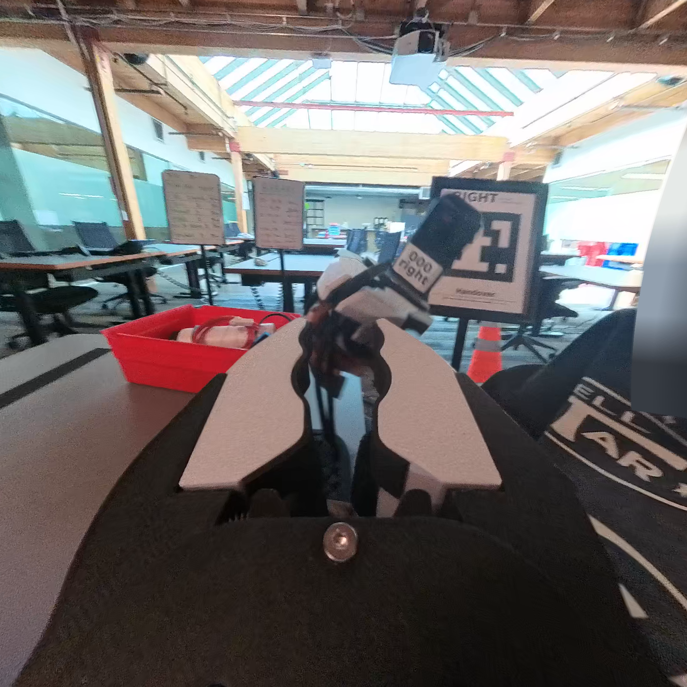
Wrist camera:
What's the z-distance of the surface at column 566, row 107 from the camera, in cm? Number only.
464.3

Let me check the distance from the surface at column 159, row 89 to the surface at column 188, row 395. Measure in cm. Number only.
664.0

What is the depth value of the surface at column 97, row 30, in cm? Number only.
330.0

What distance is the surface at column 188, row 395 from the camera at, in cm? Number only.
49.8

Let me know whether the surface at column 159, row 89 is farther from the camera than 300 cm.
Yes.

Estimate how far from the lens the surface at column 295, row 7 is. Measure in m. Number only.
3.205

